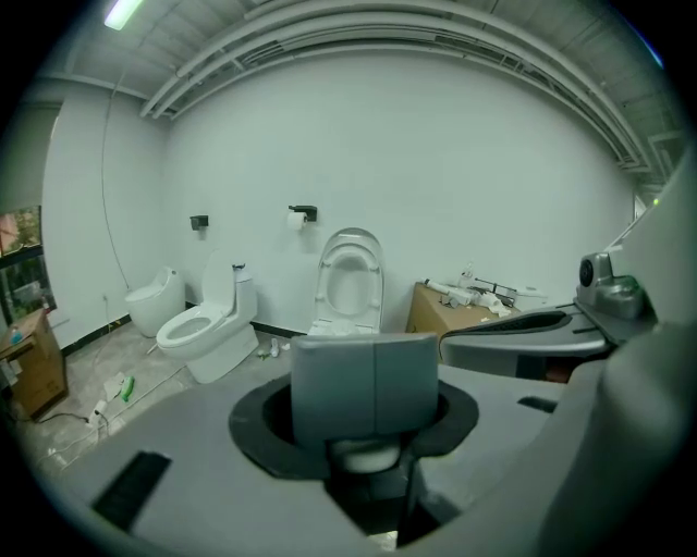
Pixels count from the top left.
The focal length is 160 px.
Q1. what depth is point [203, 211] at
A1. It's roughly 124.1 centimetres from the lens.

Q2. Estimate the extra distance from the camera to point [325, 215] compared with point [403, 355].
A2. That's about 101.5 centimetres.

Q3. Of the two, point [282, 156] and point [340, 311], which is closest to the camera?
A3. Point [340, 311] is the nearer one.

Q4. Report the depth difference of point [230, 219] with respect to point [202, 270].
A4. Around -18.4 centimetres, I think.

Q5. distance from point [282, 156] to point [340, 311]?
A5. Straight line: 118.1 centimetres.

